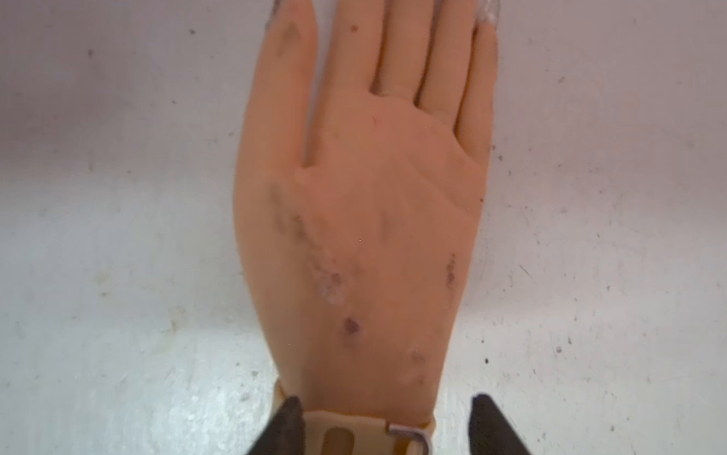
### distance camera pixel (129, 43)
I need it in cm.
14 cm

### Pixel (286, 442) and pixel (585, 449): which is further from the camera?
pixel (585, 449)

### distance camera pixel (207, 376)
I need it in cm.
15 cm

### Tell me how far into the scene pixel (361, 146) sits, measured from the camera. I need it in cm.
12 cm

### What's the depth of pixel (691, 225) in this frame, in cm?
16 cm

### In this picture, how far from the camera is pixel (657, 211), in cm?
16 cm

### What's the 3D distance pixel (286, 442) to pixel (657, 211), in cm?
18 cm

